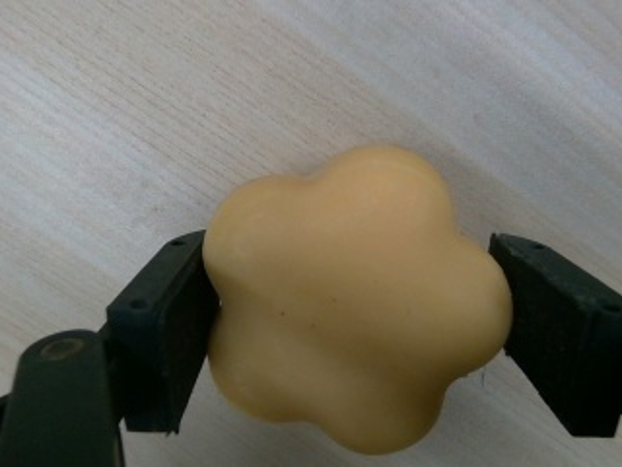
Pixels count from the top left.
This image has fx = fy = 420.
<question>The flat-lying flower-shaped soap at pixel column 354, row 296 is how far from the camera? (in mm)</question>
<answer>around 73 mm</answer>
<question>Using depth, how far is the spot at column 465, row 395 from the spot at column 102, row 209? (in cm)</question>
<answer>around 11.4 cm</answer>
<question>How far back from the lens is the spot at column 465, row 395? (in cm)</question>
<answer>around 12.1 cm</answer>
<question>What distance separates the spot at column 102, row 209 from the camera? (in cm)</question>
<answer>around 11.4 cm</answer>
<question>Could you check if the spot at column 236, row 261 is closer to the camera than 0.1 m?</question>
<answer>yes</answer>
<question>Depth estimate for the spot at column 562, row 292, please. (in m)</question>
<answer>around 0.071 m</answer>
